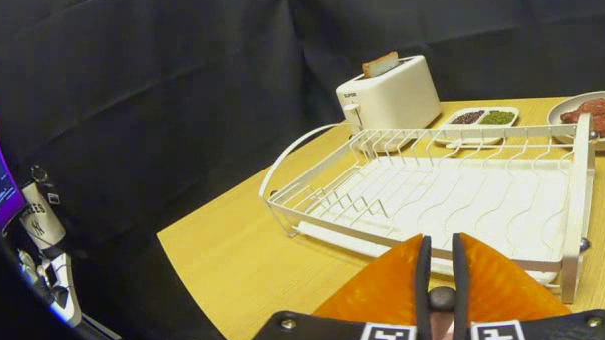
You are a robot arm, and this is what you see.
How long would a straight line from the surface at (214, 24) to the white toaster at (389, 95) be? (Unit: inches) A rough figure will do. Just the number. 27
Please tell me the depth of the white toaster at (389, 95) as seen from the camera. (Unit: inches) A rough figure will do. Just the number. 23
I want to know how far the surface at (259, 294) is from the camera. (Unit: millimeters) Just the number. 390
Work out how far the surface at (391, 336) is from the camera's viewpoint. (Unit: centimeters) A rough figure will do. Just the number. 7
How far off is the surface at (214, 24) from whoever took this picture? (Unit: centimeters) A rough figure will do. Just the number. 94
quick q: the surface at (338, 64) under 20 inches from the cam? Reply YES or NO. NO.
